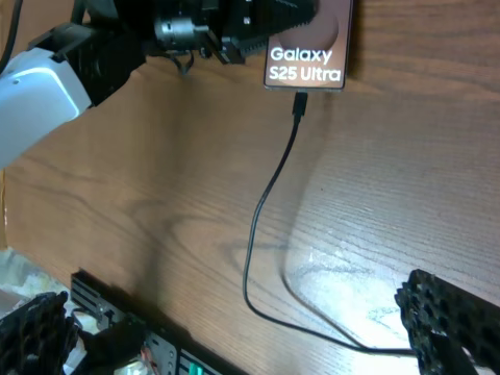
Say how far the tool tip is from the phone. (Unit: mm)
Roughly 283 millimeters
